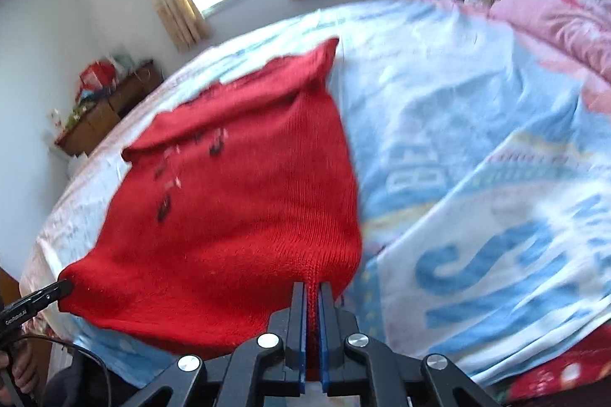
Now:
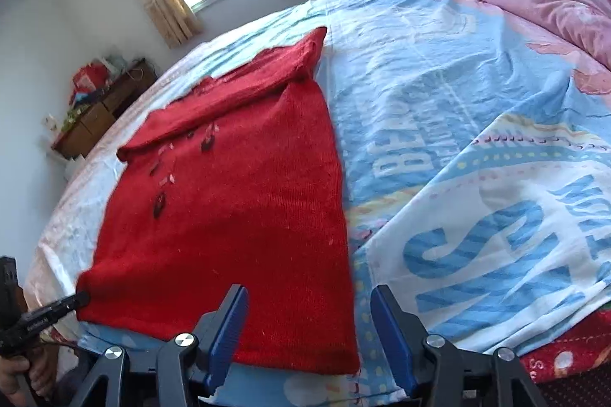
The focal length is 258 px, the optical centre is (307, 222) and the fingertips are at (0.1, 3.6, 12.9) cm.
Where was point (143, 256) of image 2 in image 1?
[144, 259]
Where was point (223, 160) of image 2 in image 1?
[232, 166]
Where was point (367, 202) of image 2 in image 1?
[381, 216]
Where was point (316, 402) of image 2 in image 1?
out of view
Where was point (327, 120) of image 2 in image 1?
[340, 132]
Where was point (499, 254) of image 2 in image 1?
[509, 271]
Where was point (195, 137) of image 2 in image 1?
[203, 142]
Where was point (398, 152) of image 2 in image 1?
[412, 167]
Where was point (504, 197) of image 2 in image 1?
[515, 215]
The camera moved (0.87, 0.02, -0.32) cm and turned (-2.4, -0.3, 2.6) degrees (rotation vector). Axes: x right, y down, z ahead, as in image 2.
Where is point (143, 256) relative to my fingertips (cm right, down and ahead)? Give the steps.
Match in image 1: (144, 259)
Lens distortion: too large to triangulate
Depth ~ 22.4 cm
Right of the camera ~ -16.9 cm
Down from the camera ~ 3.5 cm
Offset = (right, down, depth) - fingertips = (-16.9, 3.5, 22.4) - (0.1, 3.6, 12.9) = (-17.0, -0.1, 9.5) cm
Between the fingers? no
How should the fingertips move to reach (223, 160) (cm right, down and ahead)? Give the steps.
Match in image 1: (232, 166)
Lens distortion: small
Corrected for the turn = (232, 166) rotated by (2.4, 0.3, -2.6) degrees = (230, 158)
Parallax in x = 230 - 223 = 7 px, too small to triangulate
Depth ~ 24.2 cm
Right of the camera ~ -8.4 cm
Down from the camera ~ -6.3 cm
Offset = (right, down, depth) - fingertips = (-8.4, -6.3, 24.2) - (0.1, 3.6, 12.9) = (-8.5, -9.9, 11.3) cm
Between the fingers? no
